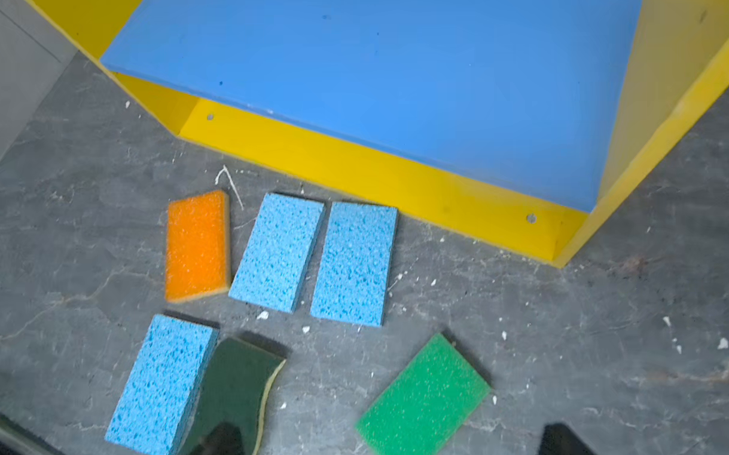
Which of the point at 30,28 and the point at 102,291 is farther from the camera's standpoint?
the point at 30,28

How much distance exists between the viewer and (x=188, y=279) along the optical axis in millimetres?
465

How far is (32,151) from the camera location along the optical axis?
2.015 feet

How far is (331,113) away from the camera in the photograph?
1.139 feet

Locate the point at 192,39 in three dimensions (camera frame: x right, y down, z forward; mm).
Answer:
(-171, -179, 412)

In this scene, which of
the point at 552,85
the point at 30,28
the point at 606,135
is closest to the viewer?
the point at 606,135

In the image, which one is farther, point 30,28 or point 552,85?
point 30,28

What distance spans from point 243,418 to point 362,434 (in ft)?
0.379

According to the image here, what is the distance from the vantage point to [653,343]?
0.361m

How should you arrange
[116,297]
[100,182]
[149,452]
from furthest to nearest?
[100,182] > [116,297] > [149,452]

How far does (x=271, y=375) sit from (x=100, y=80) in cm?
51.7

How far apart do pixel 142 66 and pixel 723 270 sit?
1.974 ft

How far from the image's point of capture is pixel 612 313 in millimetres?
377

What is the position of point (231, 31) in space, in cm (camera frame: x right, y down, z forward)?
(-13.0, -18.3, 40.4)

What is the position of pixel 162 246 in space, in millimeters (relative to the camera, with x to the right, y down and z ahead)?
(-242, 20, 510)

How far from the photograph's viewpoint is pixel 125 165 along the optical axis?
1.862 feet

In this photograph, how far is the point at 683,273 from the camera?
0.374 m

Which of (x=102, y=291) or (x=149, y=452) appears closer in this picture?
(x=149, y=452)

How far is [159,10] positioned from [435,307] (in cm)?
41.5

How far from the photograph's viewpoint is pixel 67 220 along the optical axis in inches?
21.92

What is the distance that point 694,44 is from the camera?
0.551 ft

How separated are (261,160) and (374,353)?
0.852 feet

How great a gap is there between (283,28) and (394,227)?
0.218 meters
